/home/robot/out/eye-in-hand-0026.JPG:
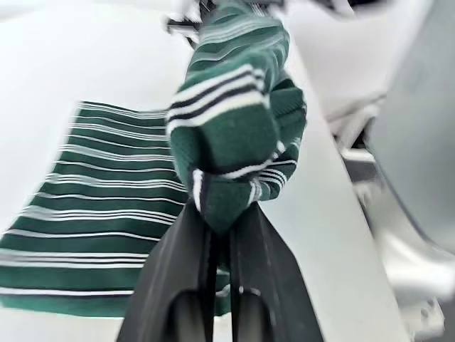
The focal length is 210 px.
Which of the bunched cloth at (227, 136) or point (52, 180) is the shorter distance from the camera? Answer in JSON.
{"value": "bunched cloth at (227, 136)"}

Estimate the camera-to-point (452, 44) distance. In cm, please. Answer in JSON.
{"value_cm": 13.0}

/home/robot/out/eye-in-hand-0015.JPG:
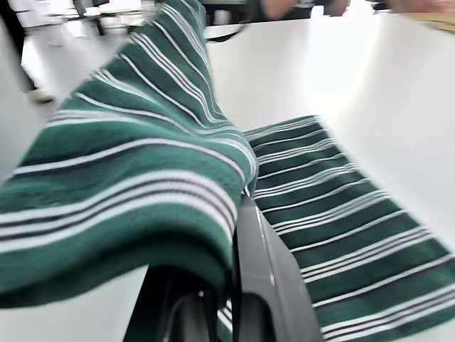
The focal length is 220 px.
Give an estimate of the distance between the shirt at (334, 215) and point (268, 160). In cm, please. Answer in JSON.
{"value_cm": 8.0}

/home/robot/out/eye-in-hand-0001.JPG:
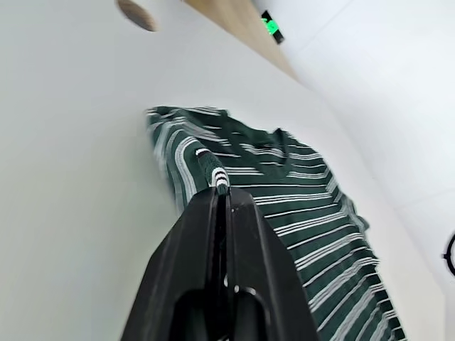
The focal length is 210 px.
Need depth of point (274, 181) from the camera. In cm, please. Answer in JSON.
{"value_cm": 25.3}

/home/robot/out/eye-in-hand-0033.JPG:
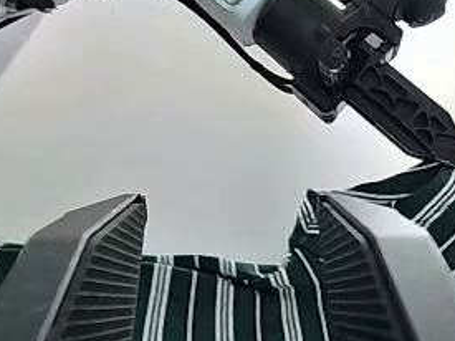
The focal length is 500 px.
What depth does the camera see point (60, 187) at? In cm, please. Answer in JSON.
{"value_cm": 32.1}

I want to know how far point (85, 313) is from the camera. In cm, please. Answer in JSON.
{"value_cm": 6.8}

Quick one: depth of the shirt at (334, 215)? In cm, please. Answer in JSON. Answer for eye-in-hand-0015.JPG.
{"value_cm": 16.7}

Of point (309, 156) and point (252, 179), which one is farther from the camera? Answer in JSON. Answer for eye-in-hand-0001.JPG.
{"value": "point (309, 156)"}

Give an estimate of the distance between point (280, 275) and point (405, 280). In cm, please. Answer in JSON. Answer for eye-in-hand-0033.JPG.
{"value_cm": 21.7}

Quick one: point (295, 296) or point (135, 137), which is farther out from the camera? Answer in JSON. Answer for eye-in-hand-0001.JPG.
{"value": "point (135, 137)"}

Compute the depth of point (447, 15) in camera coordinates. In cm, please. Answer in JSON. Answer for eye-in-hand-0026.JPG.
{"value_cm": 13.1}

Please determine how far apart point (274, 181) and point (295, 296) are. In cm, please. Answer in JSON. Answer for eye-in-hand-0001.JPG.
{"value_cm": 20.6}

